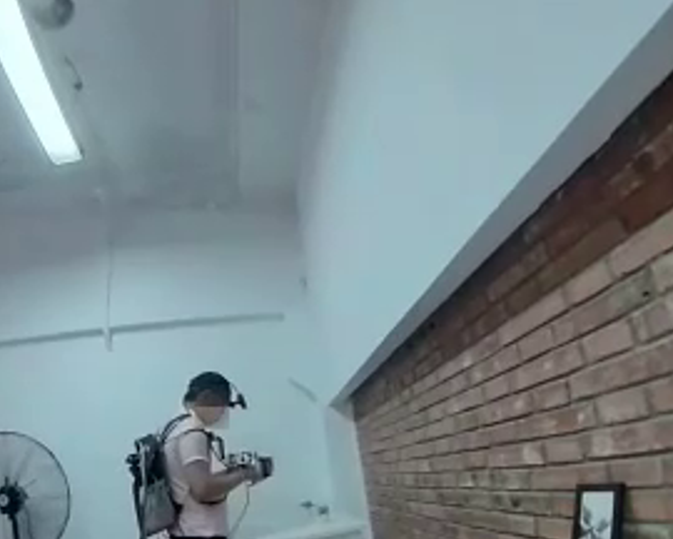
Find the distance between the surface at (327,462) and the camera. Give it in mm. 2134 millimeters
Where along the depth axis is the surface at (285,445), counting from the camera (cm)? 219.4 centimeters
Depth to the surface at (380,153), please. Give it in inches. 51.5 inches
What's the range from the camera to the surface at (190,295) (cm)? 263.1 centimeters
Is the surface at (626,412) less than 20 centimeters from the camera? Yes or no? no
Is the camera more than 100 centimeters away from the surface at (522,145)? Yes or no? no
